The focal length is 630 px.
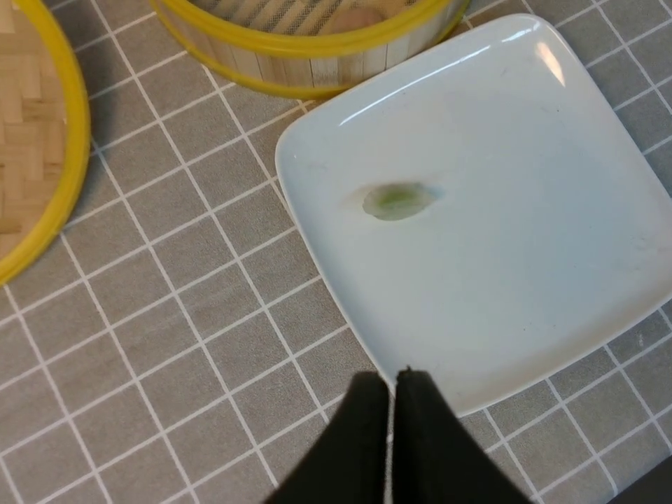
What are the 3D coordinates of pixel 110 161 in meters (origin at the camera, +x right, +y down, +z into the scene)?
(-0.158, -0.064, 0.460)

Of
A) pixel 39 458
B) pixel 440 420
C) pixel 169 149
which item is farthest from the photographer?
pixel 169 149

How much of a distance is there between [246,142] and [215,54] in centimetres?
6.2

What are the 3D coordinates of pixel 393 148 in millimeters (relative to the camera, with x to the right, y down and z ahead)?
(41, -74, 453)

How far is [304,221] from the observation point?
1.408ft

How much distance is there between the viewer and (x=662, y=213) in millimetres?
426

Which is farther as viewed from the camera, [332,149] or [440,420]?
[332,149]

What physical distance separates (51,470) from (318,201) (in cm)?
24.3

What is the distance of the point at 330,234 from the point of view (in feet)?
1.44

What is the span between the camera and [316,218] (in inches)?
17.23

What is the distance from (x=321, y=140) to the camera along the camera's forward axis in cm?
44.5

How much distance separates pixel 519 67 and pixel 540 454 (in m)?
0.28

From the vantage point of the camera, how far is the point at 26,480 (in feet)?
1.36

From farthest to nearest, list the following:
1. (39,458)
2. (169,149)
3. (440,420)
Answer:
(169,149)
(39,458)
(440,420)

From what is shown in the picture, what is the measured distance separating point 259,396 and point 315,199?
139 mm

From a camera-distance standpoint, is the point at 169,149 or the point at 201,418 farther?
the point at 169,149

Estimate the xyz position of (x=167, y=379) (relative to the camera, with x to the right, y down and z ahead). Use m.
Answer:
(-0.111, 0.084, 0.426)

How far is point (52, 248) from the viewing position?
0.45 meters

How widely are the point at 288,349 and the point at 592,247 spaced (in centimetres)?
22.4

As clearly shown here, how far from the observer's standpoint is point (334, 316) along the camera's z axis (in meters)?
0.43

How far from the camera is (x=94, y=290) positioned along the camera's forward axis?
440 millimetres

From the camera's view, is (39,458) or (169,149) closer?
(39,458)

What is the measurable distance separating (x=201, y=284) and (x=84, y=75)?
17.8 cm
